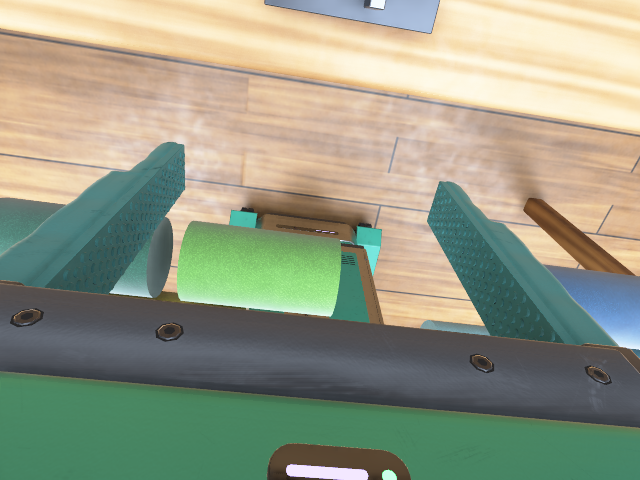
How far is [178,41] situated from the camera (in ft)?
1.823

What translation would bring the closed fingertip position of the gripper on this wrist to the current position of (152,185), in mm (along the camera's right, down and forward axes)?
(-62, 7, -50)

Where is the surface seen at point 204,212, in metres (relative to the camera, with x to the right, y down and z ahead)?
(-0.436, -0.104, 1.503)

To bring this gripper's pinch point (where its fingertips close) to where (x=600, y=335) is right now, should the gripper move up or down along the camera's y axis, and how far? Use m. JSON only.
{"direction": "down", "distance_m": 0.055}

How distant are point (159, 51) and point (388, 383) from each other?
62.5 centimetres

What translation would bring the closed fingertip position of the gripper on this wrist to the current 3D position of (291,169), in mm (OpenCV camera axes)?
(-98, -224, 1219)

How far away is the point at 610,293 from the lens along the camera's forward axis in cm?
60.0

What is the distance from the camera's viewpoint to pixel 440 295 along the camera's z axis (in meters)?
1.721

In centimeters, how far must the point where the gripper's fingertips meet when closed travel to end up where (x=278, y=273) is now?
35.2

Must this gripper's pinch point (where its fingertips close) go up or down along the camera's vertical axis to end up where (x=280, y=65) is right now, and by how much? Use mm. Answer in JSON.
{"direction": "up", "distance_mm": 223}

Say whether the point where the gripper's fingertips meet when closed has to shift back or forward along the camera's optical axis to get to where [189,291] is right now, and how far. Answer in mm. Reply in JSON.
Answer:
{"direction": "forward", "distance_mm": 344}

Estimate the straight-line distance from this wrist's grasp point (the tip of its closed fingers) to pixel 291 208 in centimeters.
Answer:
130.2

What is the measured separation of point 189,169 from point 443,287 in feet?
3.697

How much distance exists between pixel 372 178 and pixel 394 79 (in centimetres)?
86.6

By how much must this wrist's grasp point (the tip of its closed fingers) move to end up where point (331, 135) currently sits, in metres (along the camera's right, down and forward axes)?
(0.043, -0.330, 1.161)

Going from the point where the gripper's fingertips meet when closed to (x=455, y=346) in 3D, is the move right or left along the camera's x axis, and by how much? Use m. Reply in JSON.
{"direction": "right", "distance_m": 0.031}

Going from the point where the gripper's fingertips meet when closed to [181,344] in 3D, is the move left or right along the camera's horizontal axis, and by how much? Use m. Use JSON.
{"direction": "left", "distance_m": 0.020}

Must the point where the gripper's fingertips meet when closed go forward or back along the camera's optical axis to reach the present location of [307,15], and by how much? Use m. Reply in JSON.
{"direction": "forward", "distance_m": 0.337}

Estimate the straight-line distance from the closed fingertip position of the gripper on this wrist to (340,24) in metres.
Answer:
0.437

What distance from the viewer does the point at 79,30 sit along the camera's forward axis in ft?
1.793
